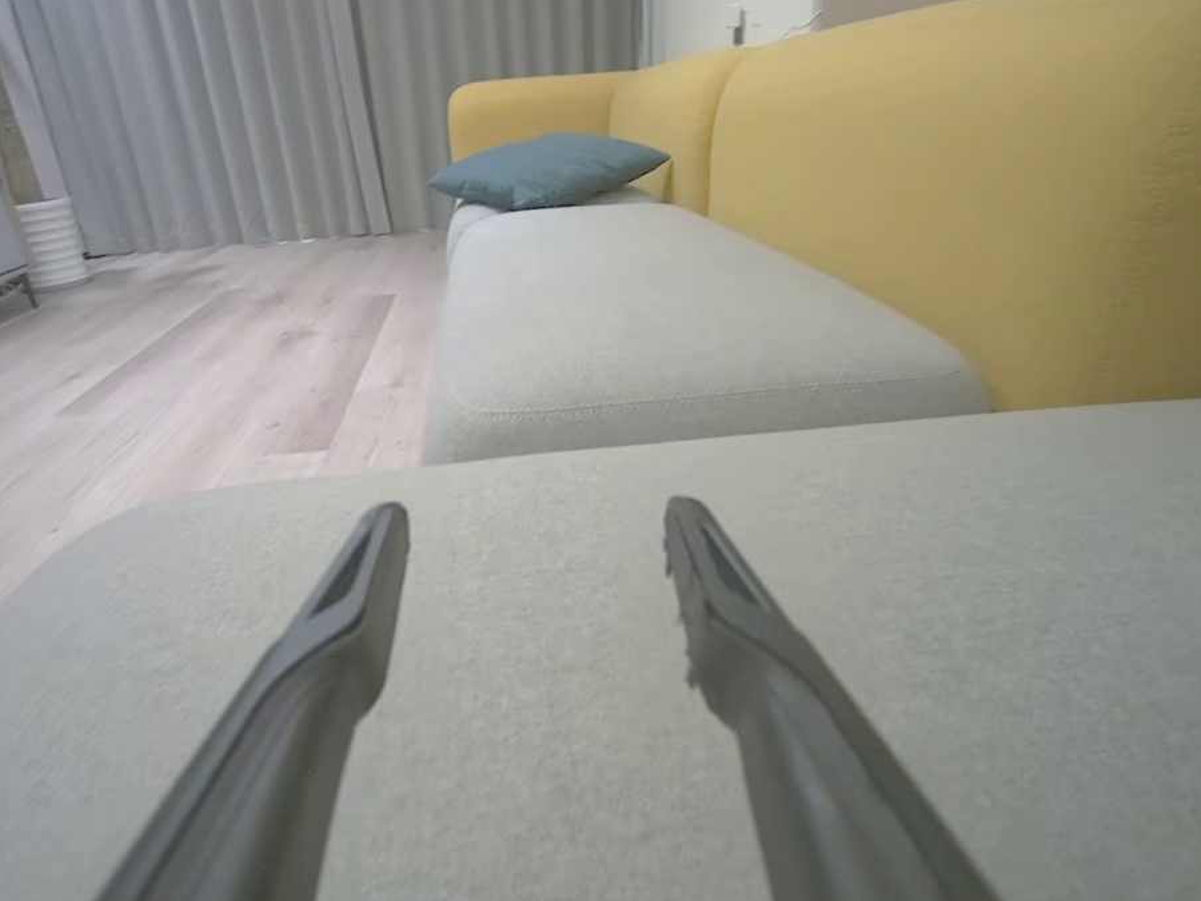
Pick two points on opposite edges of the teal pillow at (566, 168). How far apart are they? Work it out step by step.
True size ≈ 64.1 cm
Edge pixels: (430, 184), (667, 157)
Size in pixels = √((667 - 430)² + (184 - 157)²) = 239 px
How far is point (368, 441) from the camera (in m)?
1.31
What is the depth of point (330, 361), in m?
1.76
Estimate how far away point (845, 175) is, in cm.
92.2
